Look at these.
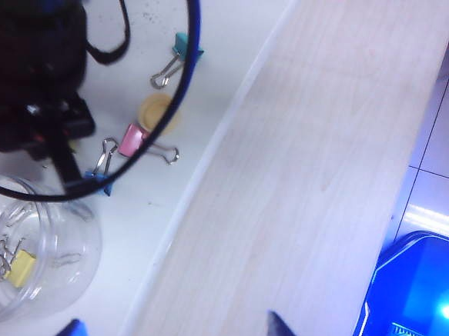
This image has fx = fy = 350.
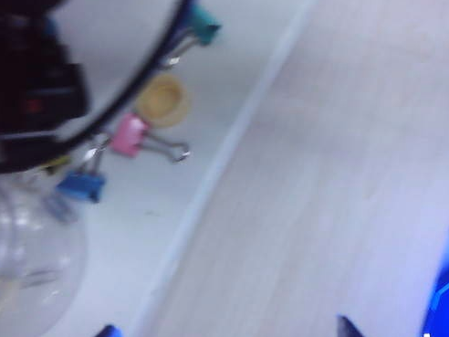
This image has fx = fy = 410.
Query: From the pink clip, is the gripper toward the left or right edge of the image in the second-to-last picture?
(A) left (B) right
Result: B
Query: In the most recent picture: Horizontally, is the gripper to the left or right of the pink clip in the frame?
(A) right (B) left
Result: A
